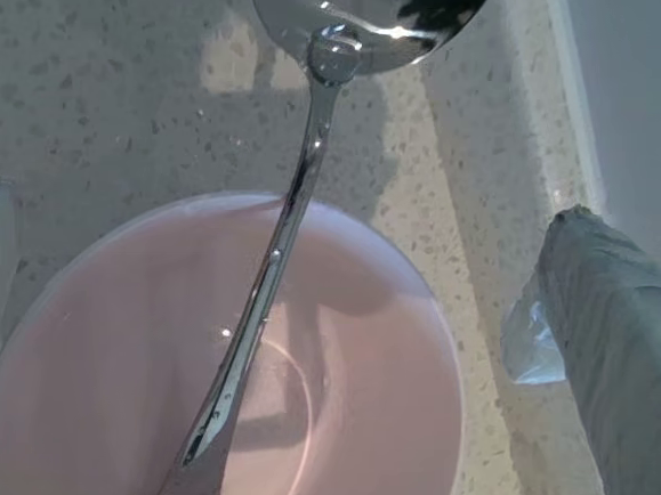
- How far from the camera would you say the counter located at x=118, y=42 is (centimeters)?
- 19 cm.
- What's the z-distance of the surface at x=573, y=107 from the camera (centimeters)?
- 21 cm.
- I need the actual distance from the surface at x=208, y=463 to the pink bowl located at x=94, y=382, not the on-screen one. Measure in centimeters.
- 4 cm.
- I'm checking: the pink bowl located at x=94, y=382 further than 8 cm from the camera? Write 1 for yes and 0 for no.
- 1
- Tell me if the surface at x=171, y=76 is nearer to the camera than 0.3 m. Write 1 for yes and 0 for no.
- 1
